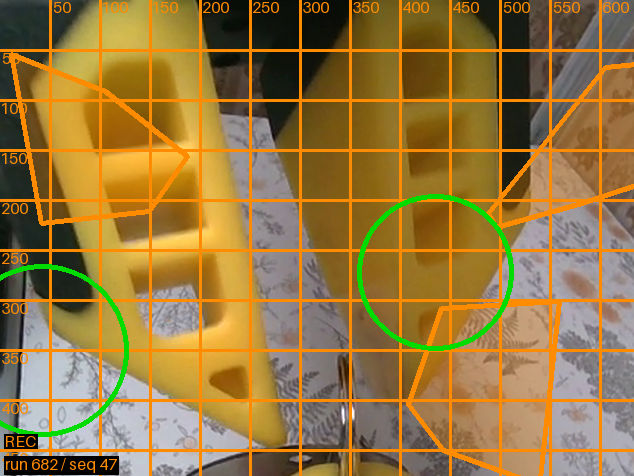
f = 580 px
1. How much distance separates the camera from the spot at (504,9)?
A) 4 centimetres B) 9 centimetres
B
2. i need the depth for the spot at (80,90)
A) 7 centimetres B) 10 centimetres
A
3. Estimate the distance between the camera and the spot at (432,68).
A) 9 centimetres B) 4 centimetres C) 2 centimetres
A
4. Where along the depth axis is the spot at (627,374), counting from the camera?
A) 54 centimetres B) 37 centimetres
A
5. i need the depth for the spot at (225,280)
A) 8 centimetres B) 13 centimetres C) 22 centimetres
A
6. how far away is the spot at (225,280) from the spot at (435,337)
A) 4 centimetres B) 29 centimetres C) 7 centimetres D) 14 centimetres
A
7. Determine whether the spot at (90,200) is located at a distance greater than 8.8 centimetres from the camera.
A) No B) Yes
A
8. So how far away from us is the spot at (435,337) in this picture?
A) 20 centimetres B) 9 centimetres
B
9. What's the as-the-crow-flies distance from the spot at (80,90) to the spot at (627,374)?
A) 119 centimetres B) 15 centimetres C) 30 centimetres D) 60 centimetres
D
